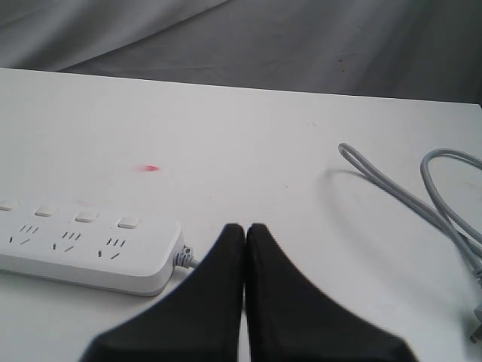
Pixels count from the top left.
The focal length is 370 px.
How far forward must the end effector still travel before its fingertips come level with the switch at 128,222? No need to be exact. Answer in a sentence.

The switch at 128,222 lies ahead of the gripper tips, along the gripper axis, by 20 cm.

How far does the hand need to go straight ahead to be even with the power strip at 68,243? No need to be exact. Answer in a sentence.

Depth-wise, along the approach, the power strip at 68,243 lies in front of the fingers by 18 cm.

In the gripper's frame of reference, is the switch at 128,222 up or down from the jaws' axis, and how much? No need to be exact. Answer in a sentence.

The up/down offset of the switch at 128,222 from the tool axis, in the end effector's frame, is 10 cm down.

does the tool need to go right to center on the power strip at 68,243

nope

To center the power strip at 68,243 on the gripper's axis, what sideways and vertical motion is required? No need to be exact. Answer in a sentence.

To center the power strip at 68,243 on the tool axis, the gripper moves 15 cm left and 10 cm down.

